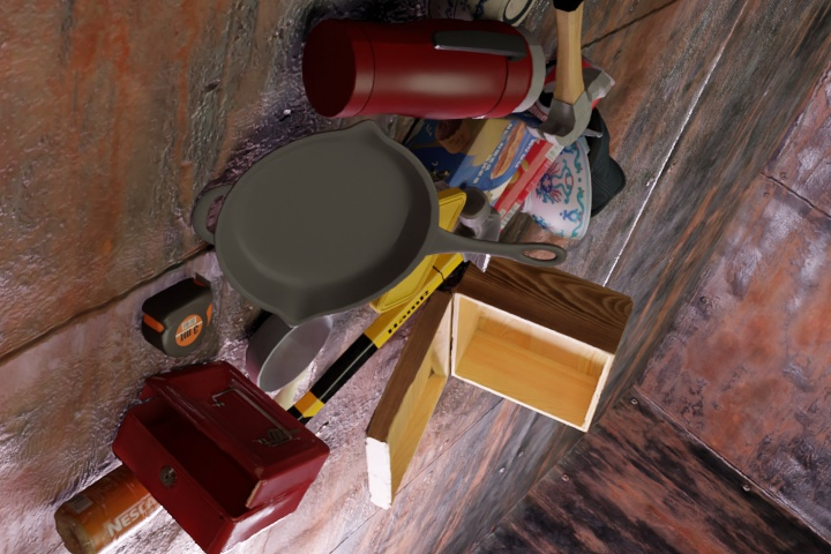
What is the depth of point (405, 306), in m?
1.104
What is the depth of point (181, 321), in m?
0.877
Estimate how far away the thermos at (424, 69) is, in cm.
86.4
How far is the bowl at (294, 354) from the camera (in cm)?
109.0
